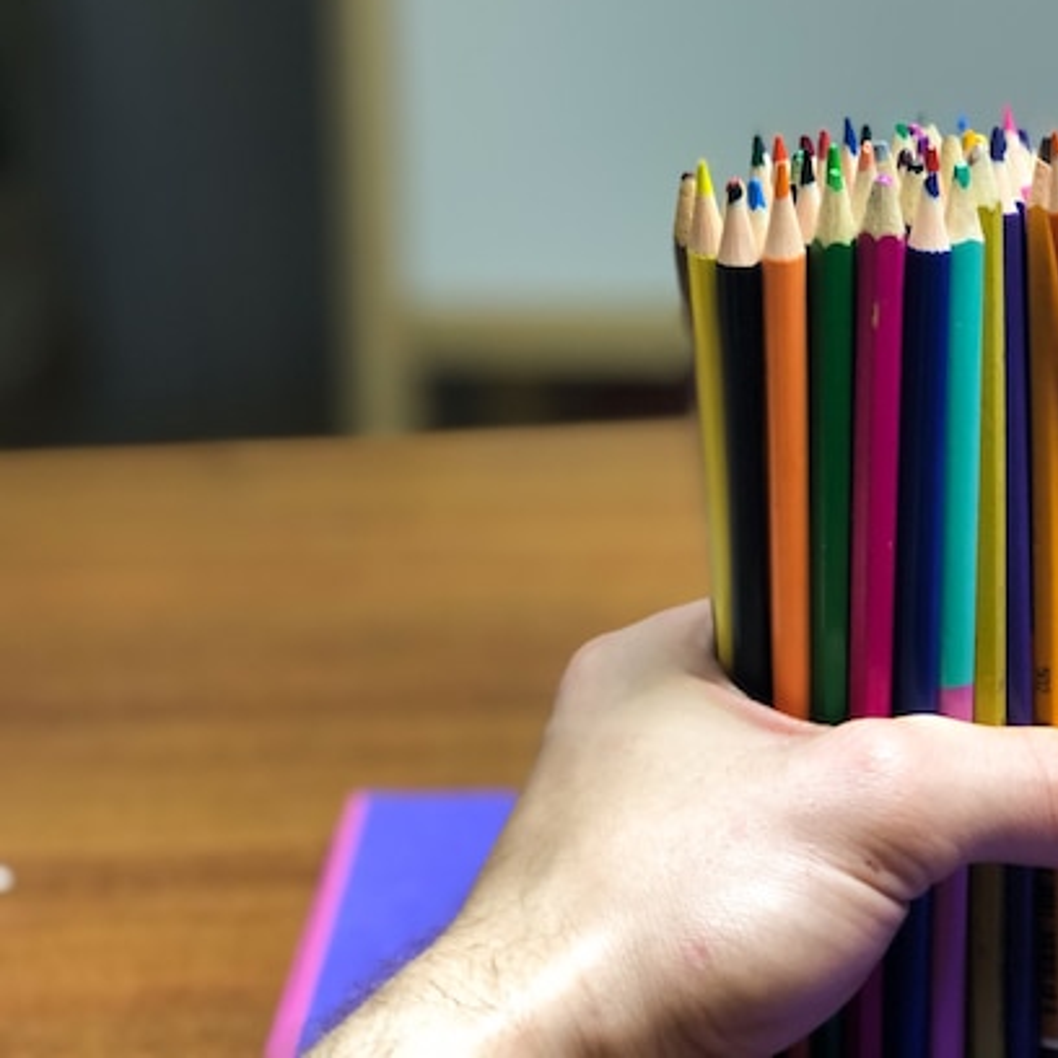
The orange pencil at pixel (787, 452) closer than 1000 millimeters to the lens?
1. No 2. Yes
2.
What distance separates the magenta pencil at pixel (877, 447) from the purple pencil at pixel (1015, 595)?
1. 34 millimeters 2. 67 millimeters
1.
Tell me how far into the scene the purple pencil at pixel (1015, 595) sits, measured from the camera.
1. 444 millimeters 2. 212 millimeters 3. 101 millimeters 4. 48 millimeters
1.
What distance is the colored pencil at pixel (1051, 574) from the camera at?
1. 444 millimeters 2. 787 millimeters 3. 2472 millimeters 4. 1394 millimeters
1.
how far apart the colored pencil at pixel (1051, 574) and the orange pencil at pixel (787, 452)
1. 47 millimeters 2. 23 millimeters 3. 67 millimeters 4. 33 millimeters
1.
